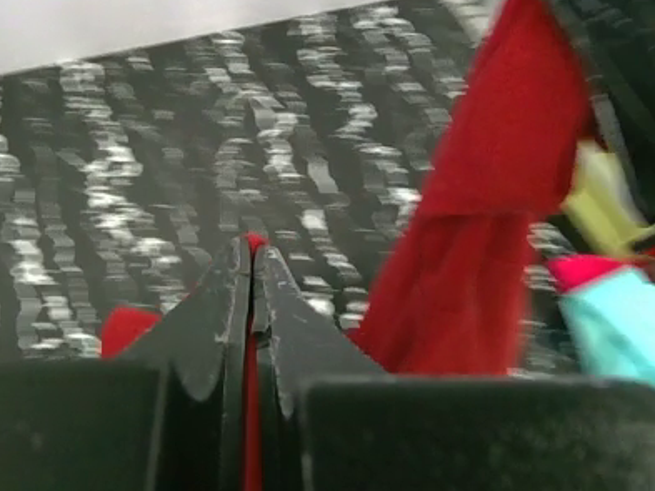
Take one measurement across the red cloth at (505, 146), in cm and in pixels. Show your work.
Actual size ≈ 3.8 cm
Endpoints: (451, 124), (570, 173)
Size in the image = √((570 - 451)² + (173 - 124)²) = 129 px
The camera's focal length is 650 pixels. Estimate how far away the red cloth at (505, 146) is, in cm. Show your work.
Distance from the camera = focal length × actual size / size in the image = 650 × 3.8 / 129 = 19.1 cm
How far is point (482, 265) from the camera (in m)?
0.21
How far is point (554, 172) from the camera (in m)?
0.19
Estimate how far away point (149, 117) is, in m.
0.84
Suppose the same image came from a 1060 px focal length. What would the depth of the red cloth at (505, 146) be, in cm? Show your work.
Distance from the camera = focal length × actual size / size in the image = 1060 × 3.8 / 129 = 31.2 cm
